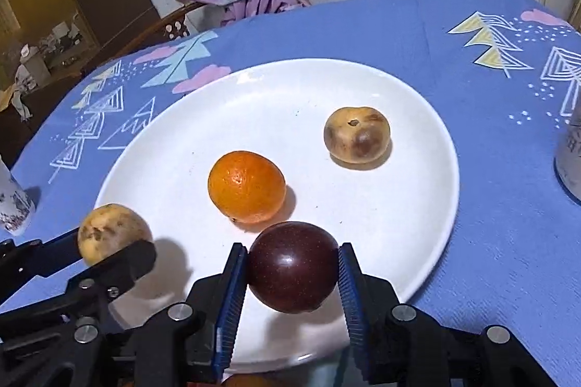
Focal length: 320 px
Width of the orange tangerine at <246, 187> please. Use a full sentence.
The orange tangerine at <246, 187> has a width of 47 mm.
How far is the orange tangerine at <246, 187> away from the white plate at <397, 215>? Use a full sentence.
In the real scene, the orange tangerine at <246, 187> and the white plate at <397, 215> are separated by 90 mm, point to point.
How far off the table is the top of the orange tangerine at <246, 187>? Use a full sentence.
The top of the orange tangerine at <246, 187> is 54 mm above the table.
